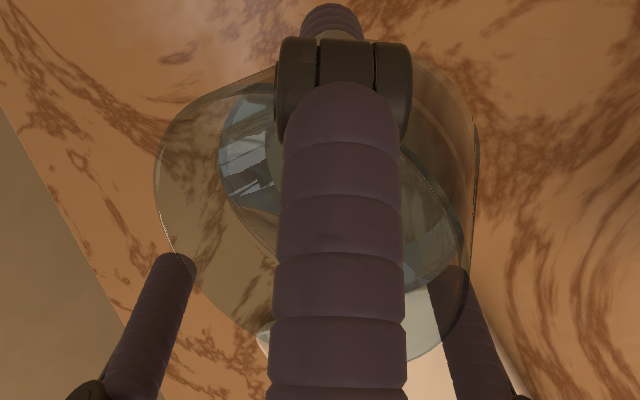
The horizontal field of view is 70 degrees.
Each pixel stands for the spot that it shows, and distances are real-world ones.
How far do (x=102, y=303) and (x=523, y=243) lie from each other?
177.9 centimetres

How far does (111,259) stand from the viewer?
0.744 meters

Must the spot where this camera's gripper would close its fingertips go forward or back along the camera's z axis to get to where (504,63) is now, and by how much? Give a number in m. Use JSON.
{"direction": "forward", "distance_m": 0.220}

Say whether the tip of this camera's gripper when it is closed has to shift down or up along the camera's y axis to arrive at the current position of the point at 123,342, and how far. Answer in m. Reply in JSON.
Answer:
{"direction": "down", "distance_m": 0.031}

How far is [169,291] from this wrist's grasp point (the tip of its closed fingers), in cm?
4.8

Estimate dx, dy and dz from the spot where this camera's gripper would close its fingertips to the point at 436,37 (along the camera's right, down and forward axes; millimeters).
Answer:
(95, -136, 236)

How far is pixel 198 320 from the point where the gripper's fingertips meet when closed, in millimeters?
621

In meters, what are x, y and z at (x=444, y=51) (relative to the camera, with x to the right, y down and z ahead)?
(0.101, -0.120, 0.369)

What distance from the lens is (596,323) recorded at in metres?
0.401

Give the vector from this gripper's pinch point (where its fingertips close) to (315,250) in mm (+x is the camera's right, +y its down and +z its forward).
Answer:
(0, -1, -87)

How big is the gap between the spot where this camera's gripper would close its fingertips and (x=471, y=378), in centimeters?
5.8

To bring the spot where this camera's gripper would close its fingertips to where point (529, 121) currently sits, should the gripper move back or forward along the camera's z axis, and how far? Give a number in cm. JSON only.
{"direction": "forward", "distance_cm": 22.9}

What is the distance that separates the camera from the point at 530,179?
0.378 metres

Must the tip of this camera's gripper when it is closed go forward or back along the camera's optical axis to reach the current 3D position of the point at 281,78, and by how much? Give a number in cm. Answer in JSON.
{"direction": "back", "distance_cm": 7.9}

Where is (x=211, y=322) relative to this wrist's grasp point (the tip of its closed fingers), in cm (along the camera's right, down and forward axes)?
(-16.2, 17.8, 55.1)

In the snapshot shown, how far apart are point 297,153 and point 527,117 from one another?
35.7cm

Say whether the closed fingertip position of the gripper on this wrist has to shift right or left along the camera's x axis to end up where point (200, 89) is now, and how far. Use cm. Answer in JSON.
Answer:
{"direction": "left", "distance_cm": 13.2}

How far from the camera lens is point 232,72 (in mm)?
477

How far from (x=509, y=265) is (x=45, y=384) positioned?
173.0 cm

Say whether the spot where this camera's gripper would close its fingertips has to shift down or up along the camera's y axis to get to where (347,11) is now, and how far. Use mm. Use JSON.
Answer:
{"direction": "up", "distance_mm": 45}
